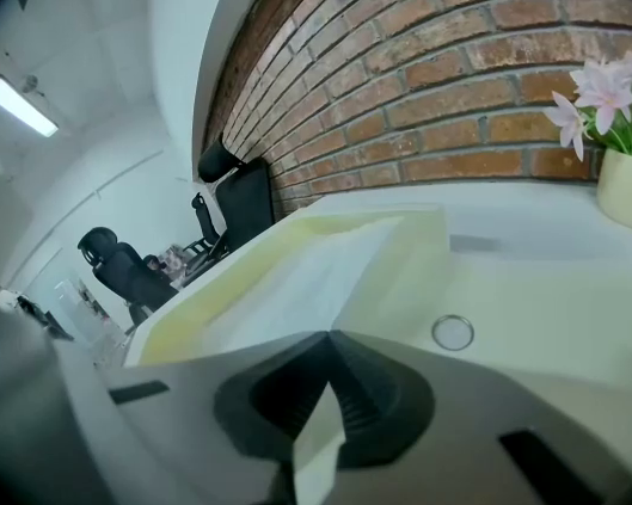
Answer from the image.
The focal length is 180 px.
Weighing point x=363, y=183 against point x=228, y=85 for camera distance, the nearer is point x=363, y=183.
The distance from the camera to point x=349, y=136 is 39.9 centimeters.
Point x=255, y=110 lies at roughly 60.3 centimeters from the camera.
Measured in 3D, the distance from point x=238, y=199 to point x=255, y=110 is 48.0 centimeters.
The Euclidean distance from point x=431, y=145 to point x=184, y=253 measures 301.7 centimeters.
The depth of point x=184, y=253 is 236.0 centimeters.
